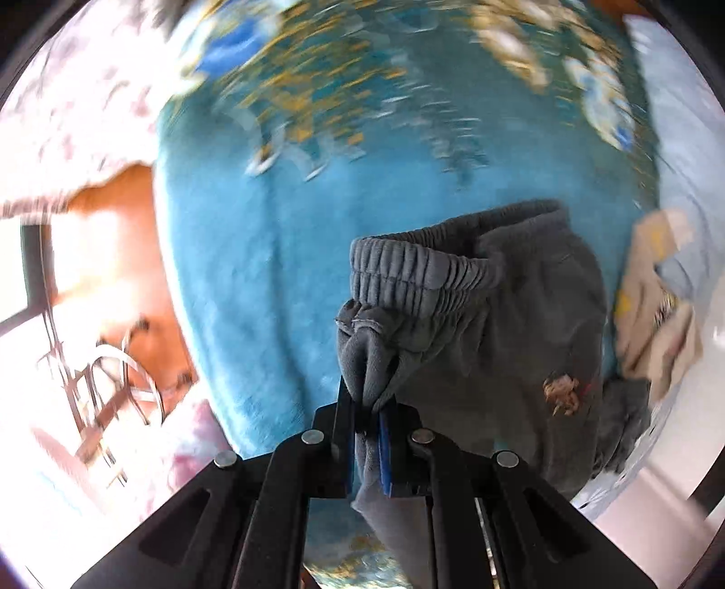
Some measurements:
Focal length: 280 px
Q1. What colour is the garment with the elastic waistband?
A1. Dark grey

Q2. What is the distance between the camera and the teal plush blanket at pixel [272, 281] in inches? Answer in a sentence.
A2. From the lens, the teal plush blanket at pixel [272, 281] is about 7.9 in away.

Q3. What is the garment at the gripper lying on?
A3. It is lying on a soft, patterned plush blanket.

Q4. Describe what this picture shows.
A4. A black two-fingered gripper is at the elastic waistband end of a dark grey garment lying on a teal plush blanket, with other fabrics and a reddish-brown floor around it.

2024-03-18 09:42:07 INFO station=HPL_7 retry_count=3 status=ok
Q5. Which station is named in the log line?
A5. The station in the log line is HPL_7.

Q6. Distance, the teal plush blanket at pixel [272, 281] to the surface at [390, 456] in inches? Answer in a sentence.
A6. The Euclidean distance from the teal plush blanket at pixel [272, 281] to the surface at [390, 456] measures 6.3 in.

